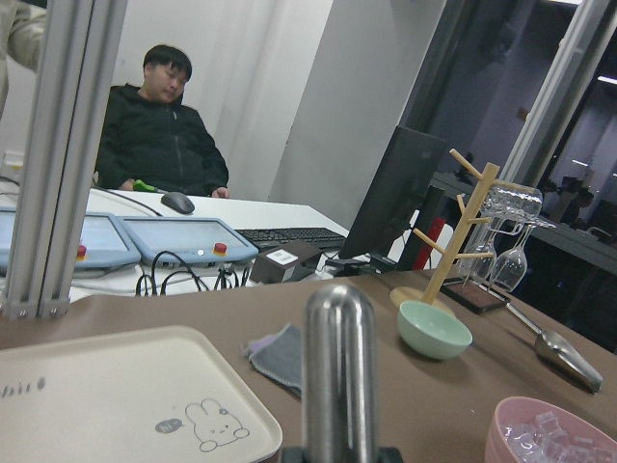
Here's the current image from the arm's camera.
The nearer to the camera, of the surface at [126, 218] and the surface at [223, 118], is the surface at [126, 218].
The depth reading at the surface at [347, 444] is 12.2 centimetres.
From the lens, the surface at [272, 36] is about 237.8 centimetres away.
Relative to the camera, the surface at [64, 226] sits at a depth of 50.3 centimetres.
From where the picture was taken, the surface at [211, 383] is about 53.0 centimetres away.
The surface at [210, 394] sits 51.3 centimetres from the camera.
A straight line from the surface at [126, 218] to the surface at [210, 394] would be 68.2 centimetres long.
